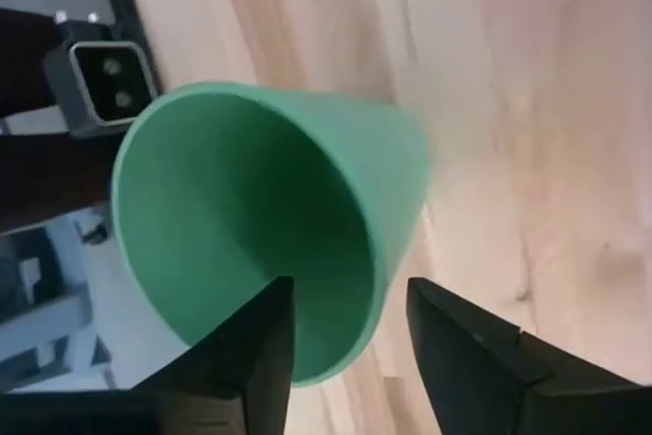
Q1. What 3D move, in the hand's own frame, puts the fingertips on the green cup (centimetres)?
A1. left by 3.0 cm, up by 1.1 cm, forward by 7.0 cm

